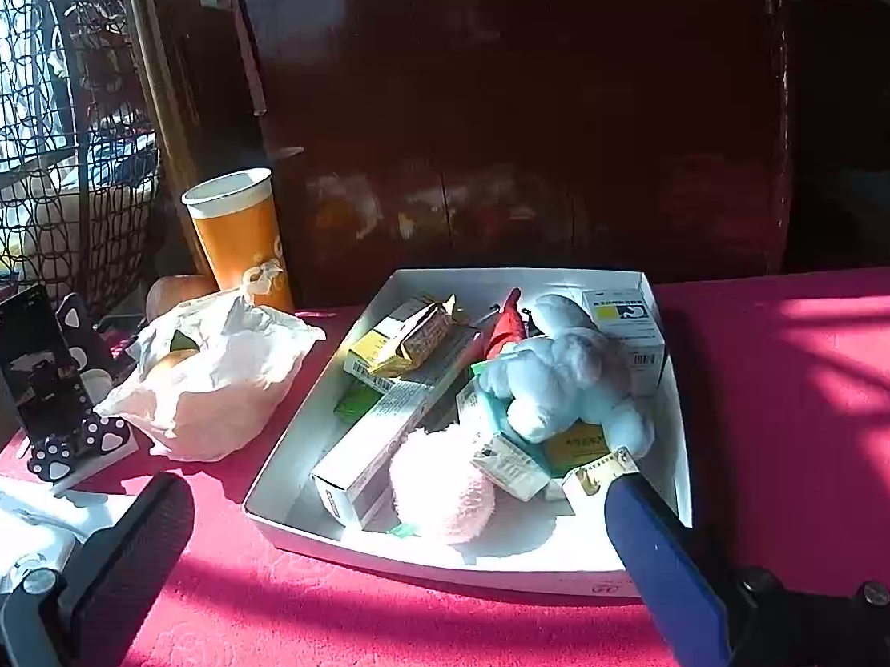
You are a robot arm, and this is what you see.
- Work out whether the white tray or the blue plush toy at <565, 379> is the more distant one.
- Probably the white tray.
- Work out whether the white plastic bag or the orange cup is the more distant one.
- Probably the orange cup.
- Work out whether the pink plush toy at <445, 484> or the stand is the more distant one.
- Probably the stand.
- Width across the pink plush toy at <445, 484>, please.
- Somewhere near 5.5 cm.
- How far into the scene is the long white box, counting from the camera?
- The depth is 29.3 cm.
